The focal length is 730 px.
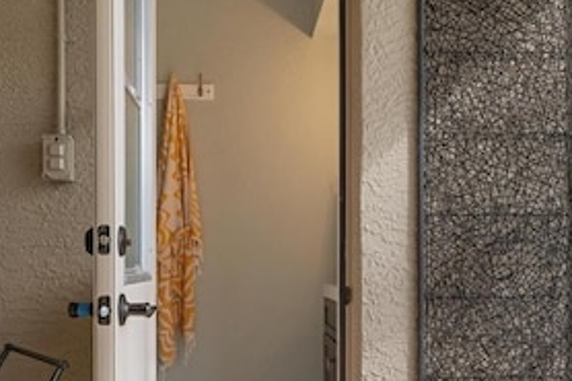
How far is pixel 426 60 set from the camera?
2.01 metres

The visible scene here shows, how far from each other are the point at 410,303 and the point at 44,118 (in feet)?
3.61

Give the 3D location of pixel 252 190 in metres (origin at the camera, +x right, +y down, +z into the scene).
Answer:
(-0.16, 0.01, 3.39)

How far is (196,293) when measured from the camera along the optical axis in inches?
132

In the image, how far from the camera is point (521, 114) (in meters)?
2.02

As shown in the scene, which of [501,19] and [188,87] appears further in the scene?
[188,87]

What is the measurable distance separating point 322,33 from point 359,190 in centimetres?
161

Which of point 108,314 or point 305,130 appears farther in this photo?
point 305,130

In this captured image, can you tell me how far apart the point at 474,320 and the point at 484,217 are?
11.0 inches

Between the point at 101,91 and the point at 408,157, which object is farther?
the point at 408,157

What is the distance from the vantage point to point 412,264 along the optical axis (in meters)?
1.97

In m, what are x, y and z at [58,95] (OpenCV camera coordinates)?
(-0.60, -0.25, 1.93)

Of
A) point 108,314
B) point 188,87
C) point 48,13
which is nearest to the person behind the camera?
point 108,314

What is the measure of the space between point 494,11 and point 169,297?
5.84ft

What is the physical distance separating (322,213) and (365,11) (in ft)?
4.98

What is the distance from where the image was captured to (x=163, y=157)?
3.19 m

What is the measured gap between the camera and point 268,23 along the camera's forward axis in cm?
343

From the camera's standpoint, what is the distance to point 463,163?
78.7 inches

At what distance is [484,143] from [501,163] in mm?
71

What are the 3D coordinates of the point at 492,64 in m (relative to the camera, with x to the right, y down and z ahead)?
(0.55, -0.33, 2.02)

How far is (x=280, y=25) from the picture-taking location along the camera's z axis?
344cm

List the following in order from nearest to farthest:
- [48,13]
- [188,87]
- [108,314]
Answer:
[108,314], [48,13], [188,87]

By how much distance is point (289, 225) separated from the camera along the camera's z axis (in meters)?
3.40
